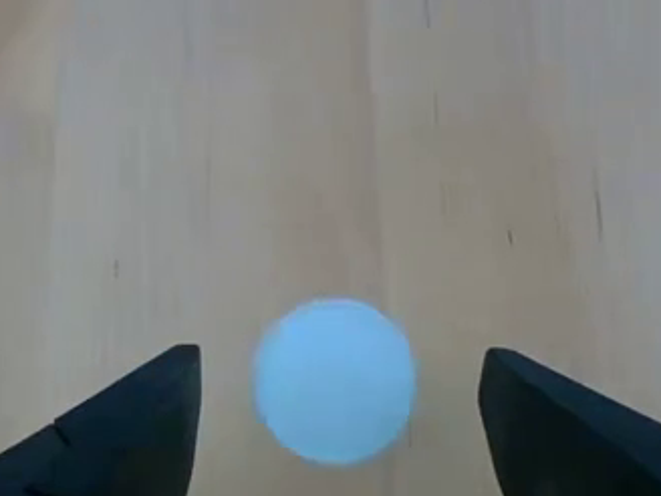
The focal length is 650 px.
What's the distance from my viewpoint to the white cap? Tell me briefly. The camera is 102 millimeters from the white cap.
